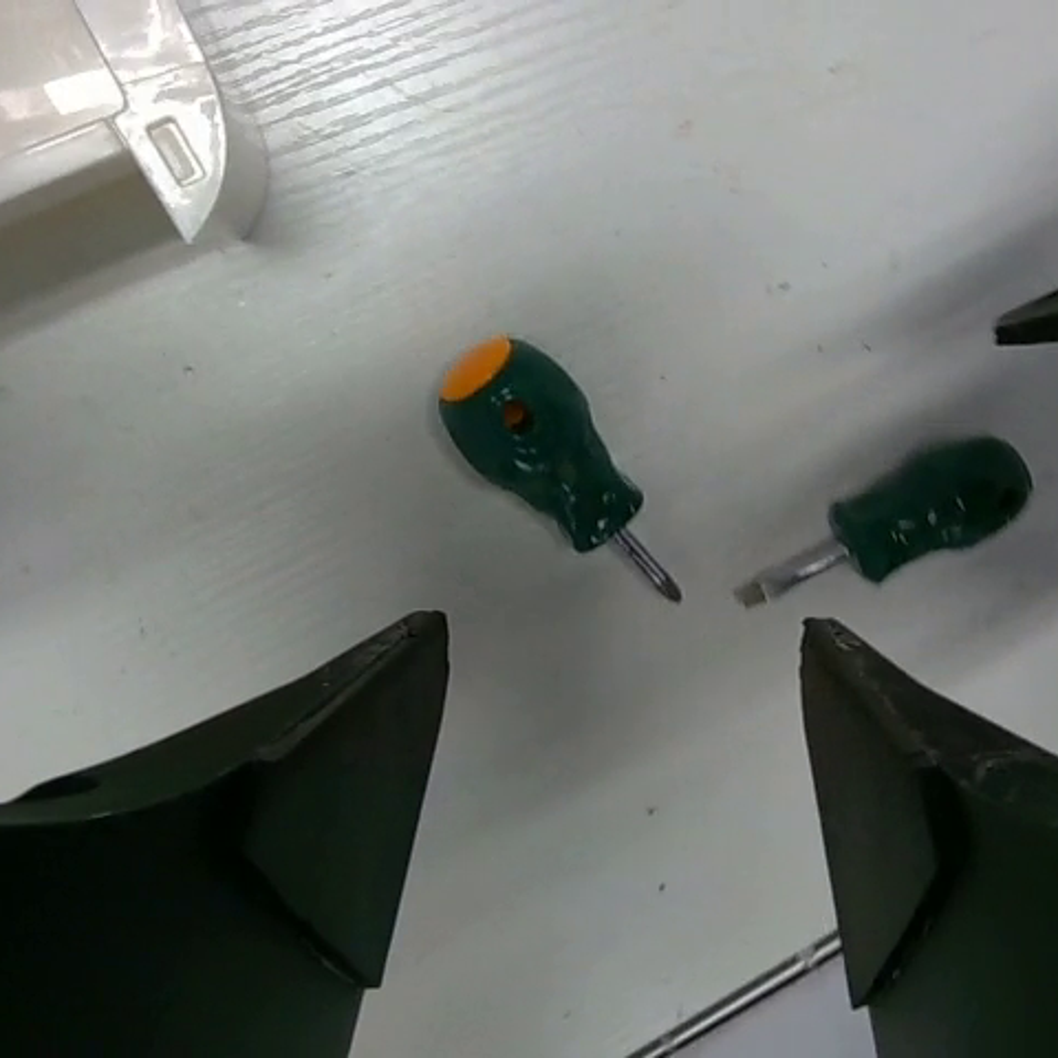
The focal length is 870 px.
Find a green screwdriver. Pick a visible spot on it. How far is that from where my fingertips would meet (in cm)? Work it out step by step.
Where the fingertips would meet: pixel (620, 635), depth: about 14.9 cm
Green screwdriver: pixel (955, 494), depth: about 26.4 cm
Forward = object depth - fingertip depth = 26.4 - 14.9 = 11.5 cm
Right of the fingertips: about 9.8 cm
Down from the fingertips: about -3.0 cm
Distance = sqrt(forward^2 + right^2 + down^2) = sqrt(11.5^2 + 9.8^2 + (-3.0)^2) = 15.4 cm
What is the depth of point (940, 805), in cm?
7.5
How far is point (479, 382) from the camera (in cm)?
20.9
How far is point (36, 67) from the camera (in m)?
0.184
